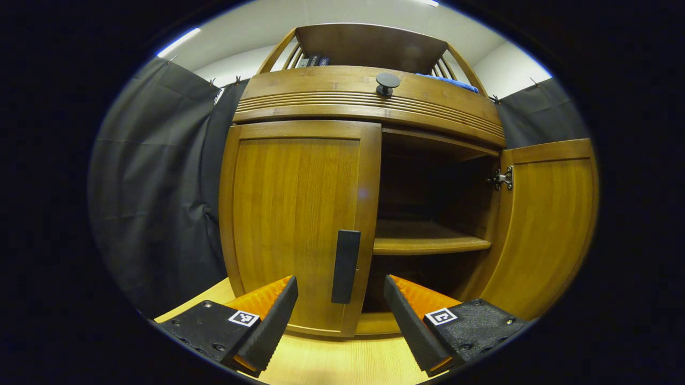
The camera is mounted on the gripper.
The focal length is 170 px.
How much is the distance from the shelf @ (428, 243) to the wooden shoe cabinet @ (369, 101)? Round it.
29 cm.
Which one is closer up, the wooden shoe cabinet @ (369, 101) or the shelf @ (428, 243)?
The wooden shoe cabinet.
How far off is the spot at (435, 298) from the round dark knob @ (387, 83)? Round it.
29 cm.
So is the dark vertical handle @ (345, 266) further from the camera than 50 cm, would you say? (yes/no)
No.
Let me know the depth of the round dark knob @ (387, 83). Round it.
19 cm.
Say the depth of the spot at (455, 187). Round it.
42 cm.
